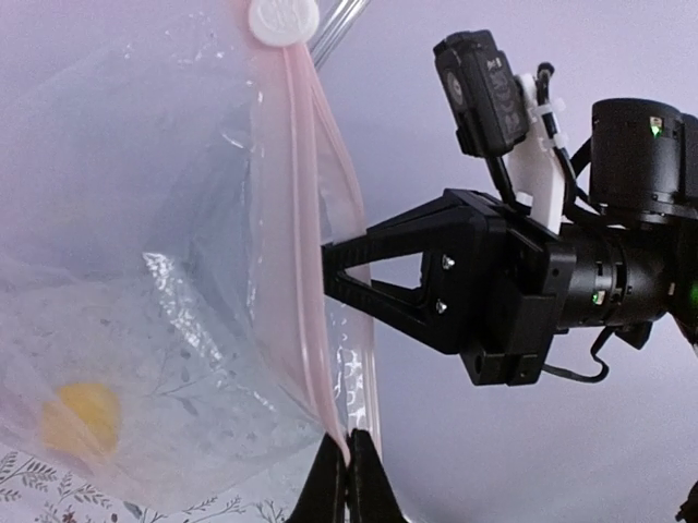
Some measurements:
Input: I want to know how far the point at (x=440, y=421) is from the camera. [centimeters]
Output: Approx. 49.7 cm
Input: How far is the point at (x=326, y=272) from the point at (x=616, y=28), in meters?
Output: Approx. 0.526 m
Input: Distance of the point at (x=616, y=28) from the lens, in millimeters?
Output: Approx. 347 mm
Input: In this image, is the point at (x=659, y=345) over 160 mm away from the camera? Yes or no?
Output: Yes
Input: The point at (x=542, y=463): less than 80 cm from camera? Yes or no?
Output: Yes
